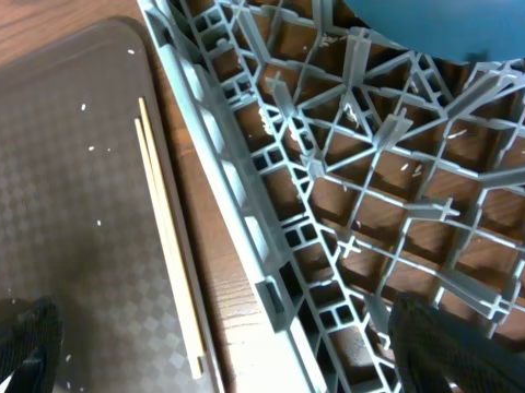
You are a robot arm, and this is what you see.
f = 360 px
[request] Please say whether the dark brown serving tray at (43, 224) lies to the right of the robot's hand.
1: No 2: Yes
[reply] 1
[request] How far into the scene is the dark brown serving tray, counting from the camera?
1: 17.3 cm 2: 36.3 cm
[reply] 2
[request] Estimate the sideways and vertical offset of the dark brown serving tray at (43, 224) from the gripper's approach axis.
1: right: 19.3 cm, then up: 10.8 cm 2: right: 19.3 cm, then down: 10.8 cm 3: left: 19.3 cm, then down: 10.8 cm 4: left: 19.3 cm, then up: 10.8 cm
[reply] 3
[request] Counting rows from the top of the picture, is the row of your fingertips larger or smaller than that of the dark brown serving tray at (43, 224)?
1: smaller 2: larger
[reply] 2
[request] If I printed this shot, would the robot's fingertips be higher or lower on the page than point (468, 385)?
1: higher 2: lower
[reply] 1
